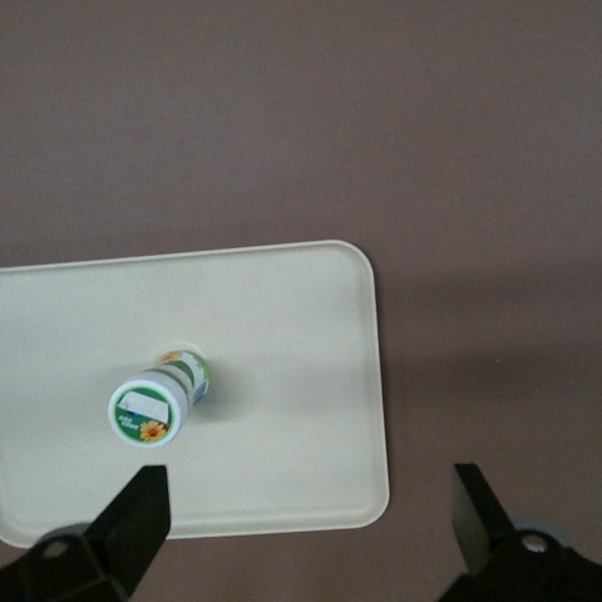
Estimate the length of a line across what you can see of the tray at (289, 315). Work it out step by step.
Physical span ≈ 27.1 cm
Edge pixels: (152, 256), (174, 538)
Span in the image = √((174 - 152)² + (538 - 256)²) = 283 px
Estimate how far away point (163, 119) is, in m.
0.396
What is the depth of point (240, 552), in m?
0.470
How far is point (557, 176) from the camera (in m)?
0.399
